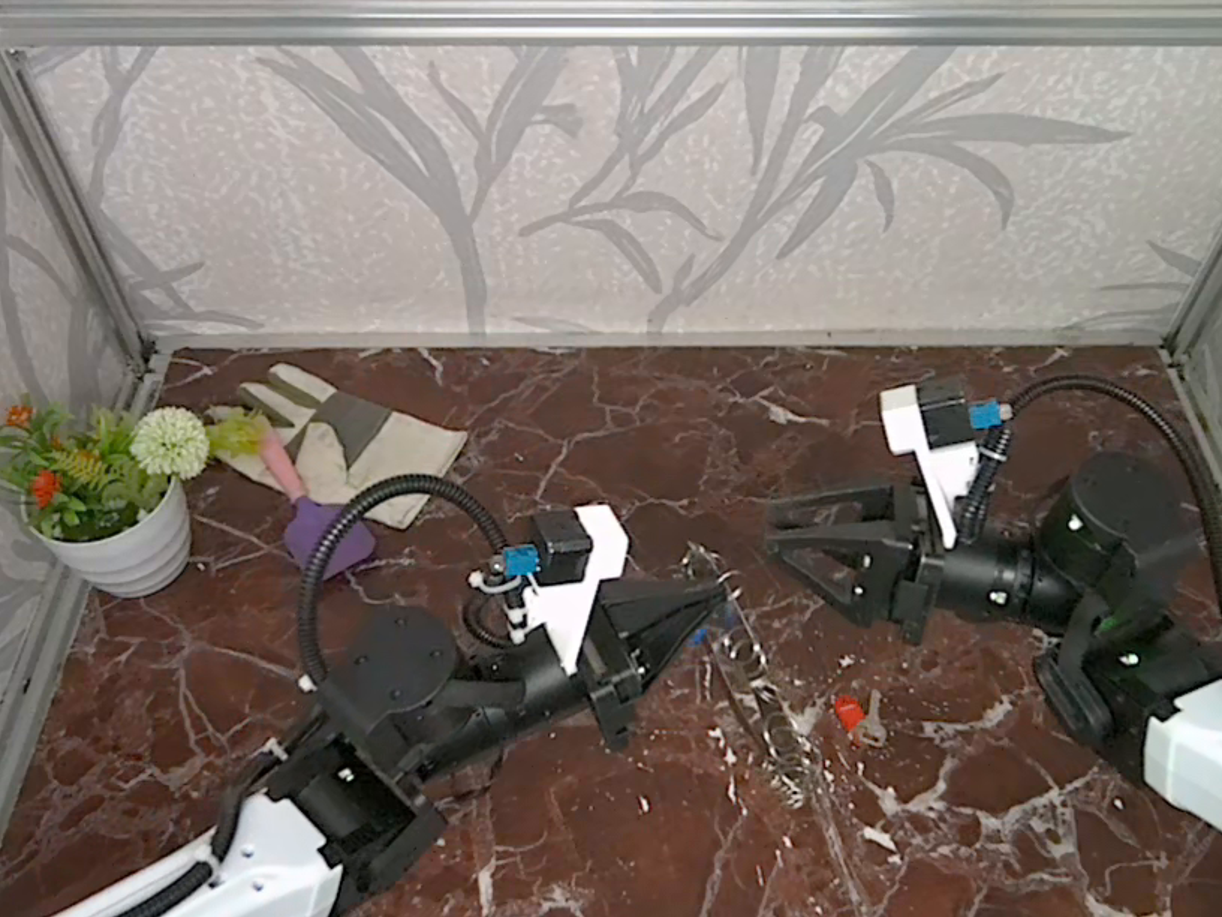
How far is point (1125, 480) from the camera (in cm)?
59.5
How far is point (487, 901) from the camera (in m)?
0.855
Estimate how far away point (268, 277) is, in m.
1.218
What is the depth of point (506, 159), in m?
1.107
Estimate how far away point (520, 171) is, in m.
1.123
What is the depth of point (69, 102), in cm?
104.3
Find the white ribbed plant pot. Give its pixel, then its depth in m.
(138, 561), 0.976 m
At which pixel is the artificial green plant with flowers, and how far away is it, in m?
(90, 474), 0.884 m
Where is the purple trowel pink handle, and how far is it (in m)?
(309, 522), 1.085 m
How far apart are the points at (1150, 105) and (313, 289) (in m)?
0.886
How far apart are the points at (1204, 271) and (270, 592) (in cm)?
103.8
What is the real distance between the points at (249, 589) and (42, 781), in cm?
23.2
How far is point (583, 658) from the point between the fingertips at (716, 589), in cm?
10.1
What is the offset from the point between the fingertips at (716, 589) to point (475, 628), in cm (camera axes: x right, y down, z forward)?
-14.0, 1.6, -4.4
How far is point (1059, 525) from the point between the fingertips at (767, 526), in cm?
17.0
